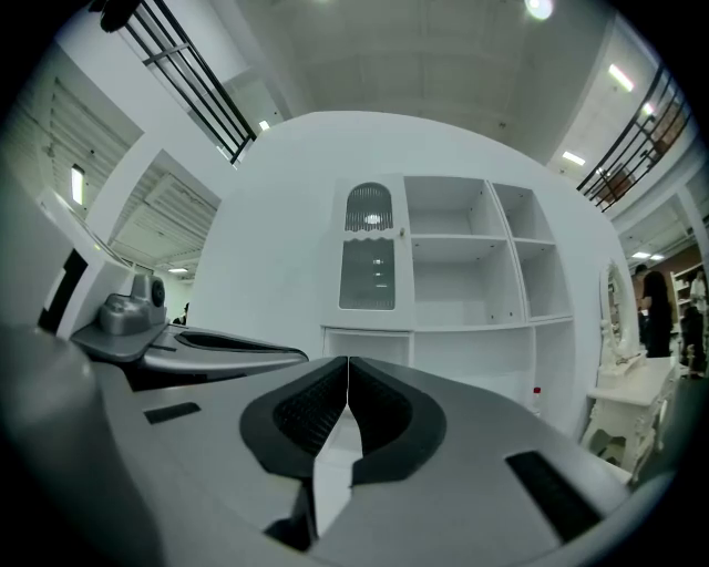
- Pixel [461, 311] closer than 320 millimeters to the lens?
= No.
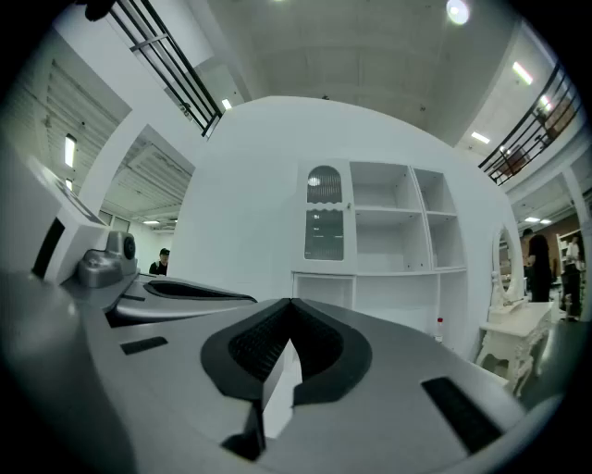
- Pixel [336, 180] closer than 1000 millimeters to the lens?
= Yes.
